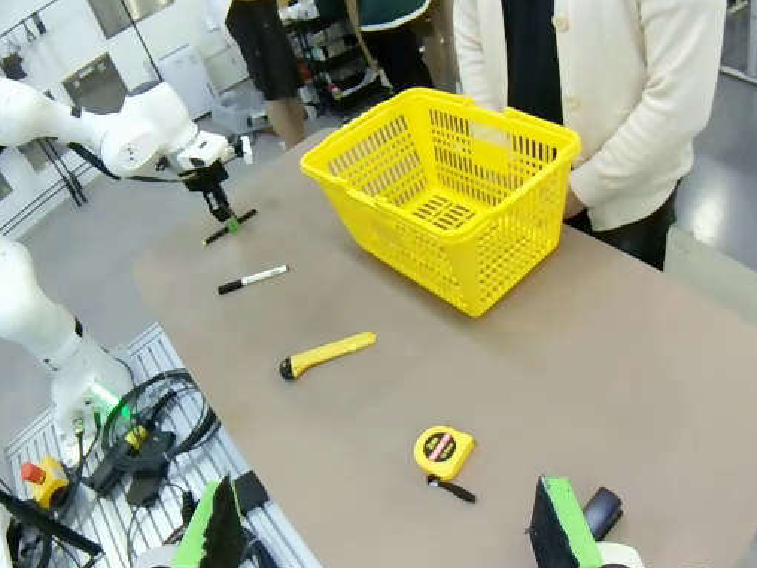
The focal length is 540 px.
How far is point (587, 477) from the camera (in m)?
0.55
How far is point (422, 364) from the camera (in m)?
0.72
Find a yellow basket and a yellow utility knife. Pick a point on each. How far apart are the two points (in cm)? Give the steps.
Yellow basket: pixel (447, 188), depth ≈ 93.1 cm
Yellow utility knife: pixel (295, 364), depth ≈ 76.5 cm
Difference across the image ≈ 38.2 cm
Depth difference = 93.1 - 76.5 = 16.6 cm
Total distance = √(difference across the image² + depth difference²) = √(38.2² + 16.6²) = 41.7 cm
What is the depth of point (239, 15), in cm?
208.8
